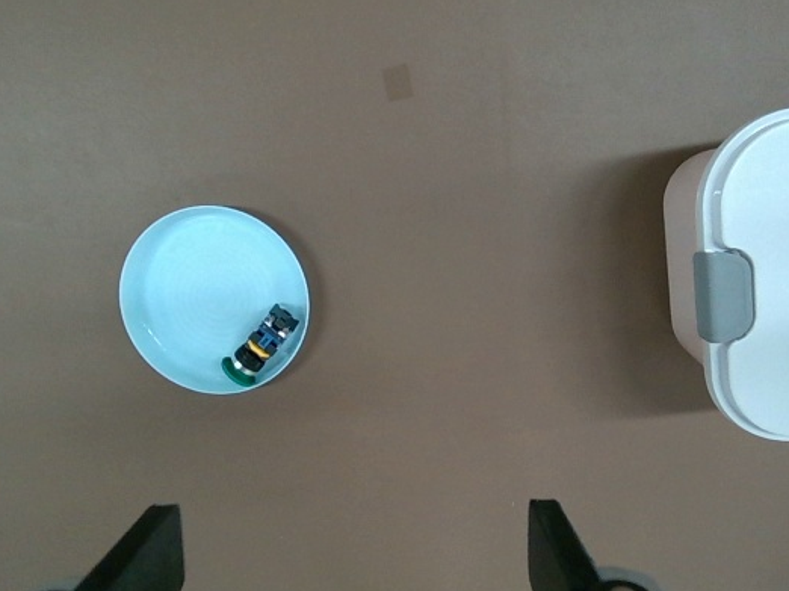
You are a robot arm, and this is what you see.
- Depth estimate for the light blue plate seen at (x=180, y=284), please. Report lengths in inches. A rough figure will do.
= 23
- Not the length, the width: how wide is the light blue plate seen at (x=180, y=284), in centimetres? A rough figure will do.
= 19
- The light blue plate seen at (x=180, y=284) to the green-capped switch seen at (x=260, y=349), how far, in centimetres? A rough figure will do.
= 11
